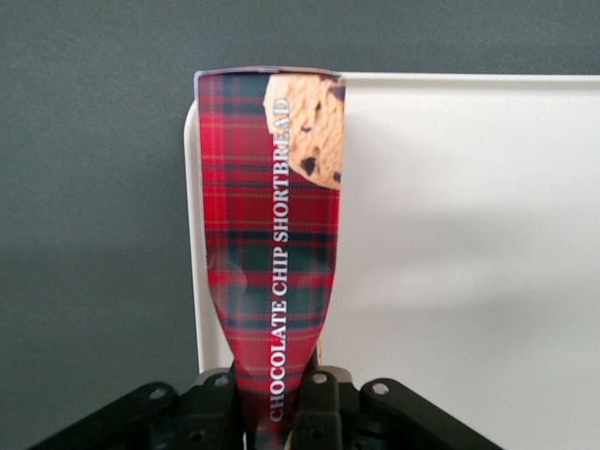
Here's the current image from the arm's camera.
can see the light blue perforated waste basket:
False
